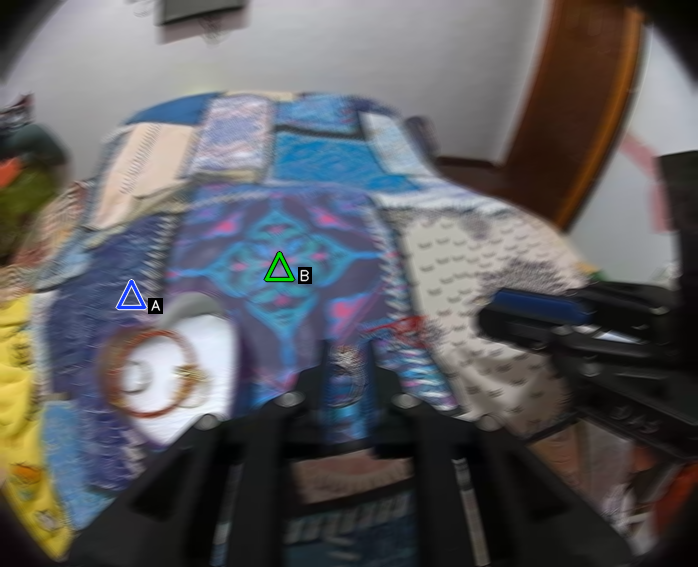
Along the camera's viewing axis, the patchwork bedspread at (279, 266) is 20.1cm out.
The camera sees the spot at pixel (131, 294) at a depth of 16.4cm.
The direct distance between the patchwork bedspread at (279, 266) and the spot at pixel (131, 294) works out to 13.0cm.
